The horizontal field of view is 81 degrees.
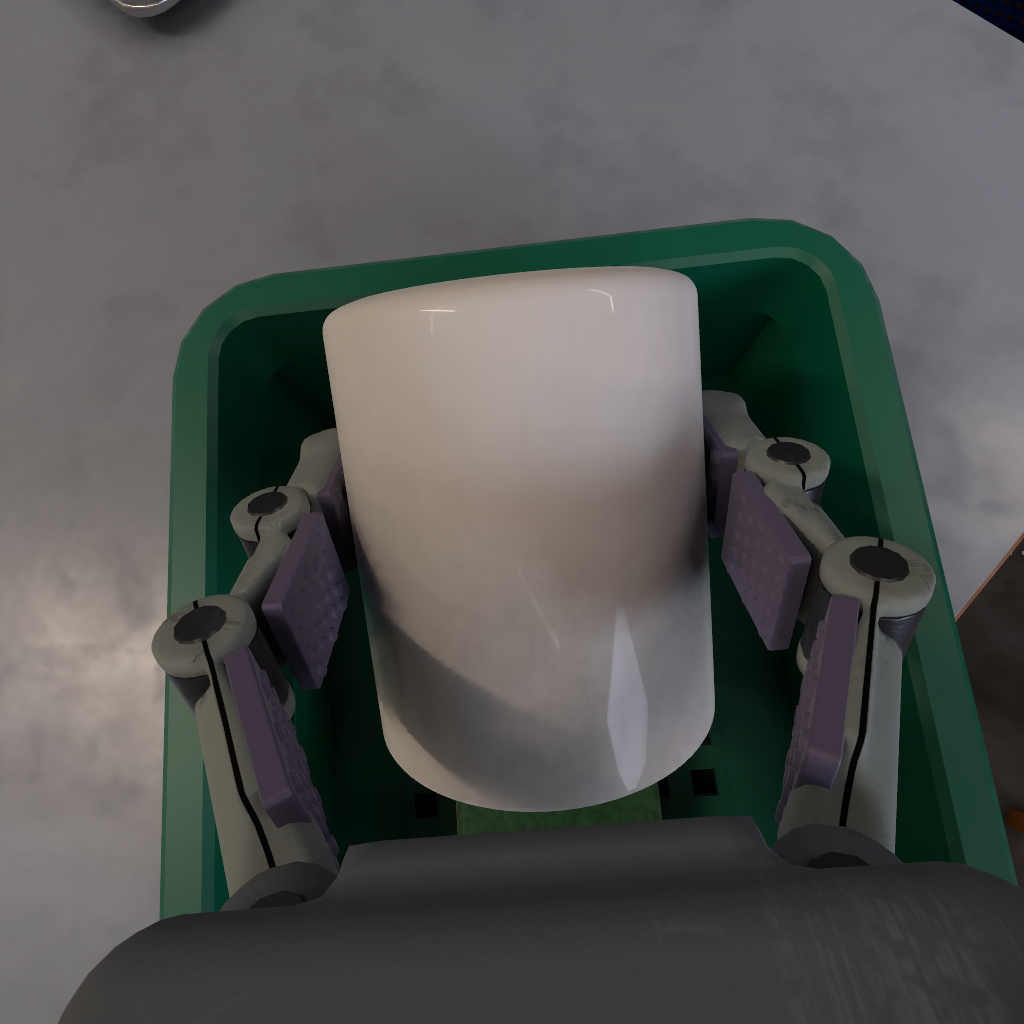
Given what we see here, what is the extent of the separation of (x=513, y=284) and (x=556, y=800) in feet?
0.296

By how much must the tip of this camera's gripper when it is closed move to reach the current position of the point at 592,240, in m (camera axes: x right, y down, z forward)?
(0.020, -0.069, 0.031)

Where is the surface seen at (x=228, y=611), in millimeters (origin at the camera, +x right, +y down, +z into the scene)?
(-45, 16, 95)

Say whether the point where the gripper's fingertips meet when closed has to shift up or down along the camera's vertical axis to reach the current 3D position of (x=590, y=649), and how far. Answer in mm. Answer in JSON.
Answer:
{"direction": "down", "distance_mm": 32}

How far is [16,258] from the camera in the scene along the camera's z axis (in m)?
0.298

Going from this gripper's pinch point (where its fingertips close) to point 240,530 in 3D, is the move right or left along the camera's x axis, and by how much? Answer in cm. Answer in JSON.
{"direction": "left", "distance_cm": 5.5}

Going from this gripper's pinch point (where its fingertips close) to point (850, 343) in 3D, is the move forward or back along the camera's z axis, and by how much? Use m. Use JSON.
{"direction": "forward", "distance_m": 0.020}

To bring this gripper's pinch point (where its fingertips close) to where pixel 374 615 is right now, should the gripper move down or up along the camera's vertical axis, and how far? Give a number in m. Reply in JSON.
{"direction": "down", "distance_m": 0.029}

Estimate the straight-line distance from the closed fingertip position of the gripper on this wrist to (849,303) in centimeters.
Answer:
10.3

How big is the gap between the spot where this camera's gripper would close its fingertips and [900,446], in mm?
98

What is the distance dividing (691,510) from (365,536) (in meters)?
0.062

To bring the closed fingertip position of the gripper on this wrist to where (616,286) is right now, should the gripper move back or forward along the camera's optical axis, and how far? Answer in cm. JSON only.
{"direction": "back", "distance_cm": 4.6}

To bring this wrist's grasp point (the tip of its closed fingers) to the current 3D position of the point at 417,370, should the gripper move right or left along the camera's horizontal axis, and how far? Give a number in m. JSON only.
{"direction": "left", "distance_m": 0.018}

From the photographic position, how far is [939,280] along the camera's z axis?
0.268m

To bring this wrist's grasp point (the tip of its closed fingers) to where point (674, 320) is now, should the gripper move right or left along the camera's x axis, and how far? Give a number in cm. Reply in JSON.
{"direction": "right", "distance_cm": 2.5}

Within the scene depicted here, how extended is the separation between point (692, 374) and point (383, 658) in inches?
3.21

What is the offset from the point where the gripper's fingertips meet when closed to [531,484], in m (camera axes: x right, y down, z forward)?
(0.000, 0.004, -0.043)

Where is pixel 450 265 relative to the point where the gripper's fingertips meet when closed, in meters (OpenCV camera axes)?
(-0.021, -0.062, 0.032)

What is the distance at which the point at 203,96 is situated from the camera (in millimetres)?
311

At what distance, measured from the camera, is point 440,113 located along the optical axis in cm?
30.1
